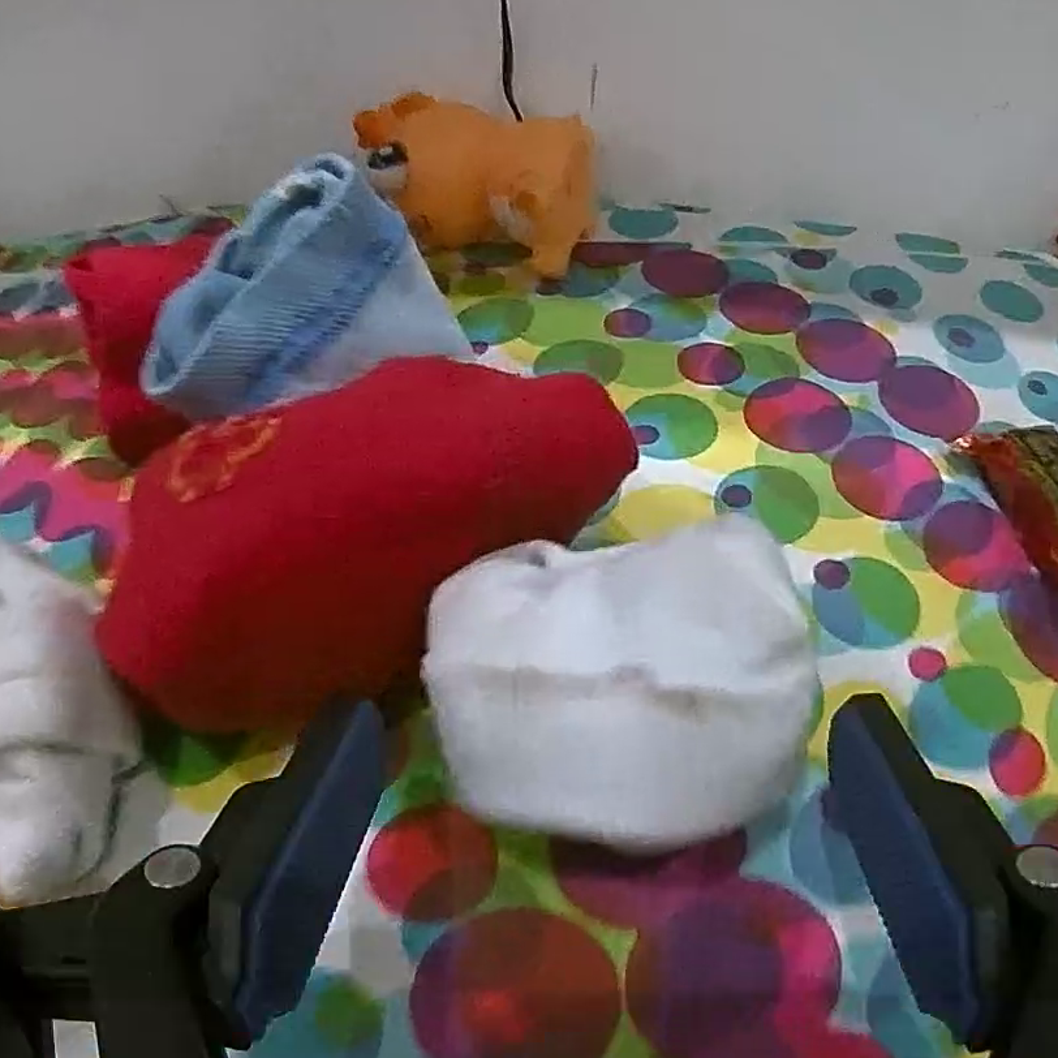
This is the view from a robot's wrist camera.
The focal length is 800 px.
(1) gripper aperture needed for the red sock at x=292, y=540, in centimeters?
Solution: It measures about 5.3 centimeters.
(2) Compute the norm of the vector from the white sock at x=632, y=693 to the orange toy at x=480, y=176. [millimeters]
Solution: The distance is about 182 millimeters.
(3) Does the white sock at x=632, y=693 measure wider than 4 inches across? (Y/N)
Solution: N
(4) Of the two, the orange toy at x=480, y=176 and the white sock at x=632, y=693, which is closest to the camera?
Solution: The white sock is closer.
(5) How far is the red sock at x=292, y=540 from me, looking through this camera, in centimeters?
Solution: It's 11.9 centimeters away.
